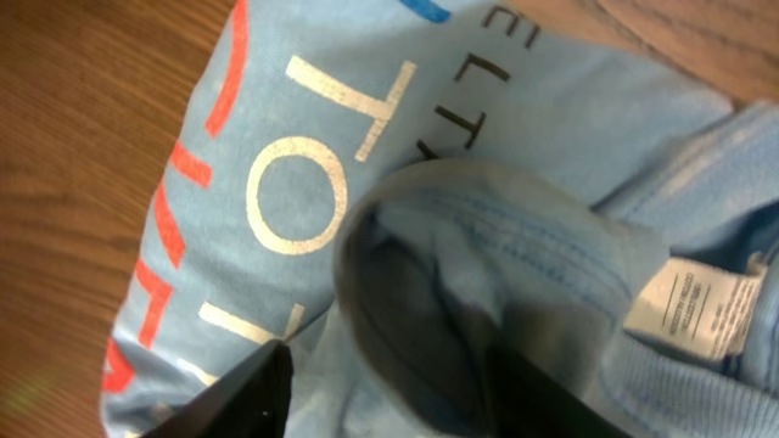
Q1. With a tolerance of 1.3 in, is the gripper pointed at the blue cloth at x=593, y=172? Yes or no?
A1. No

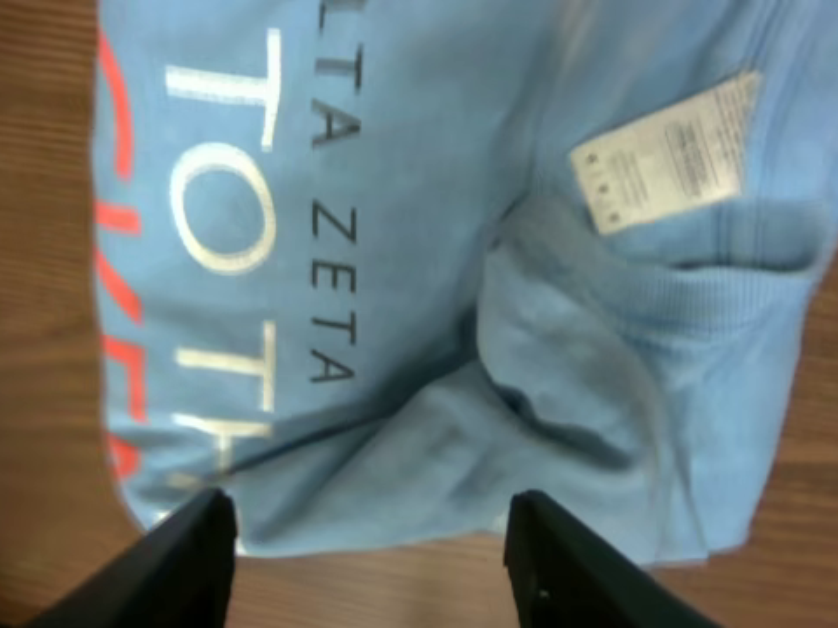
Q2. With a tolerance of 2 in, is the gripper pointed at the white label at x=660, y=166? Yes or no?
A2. No

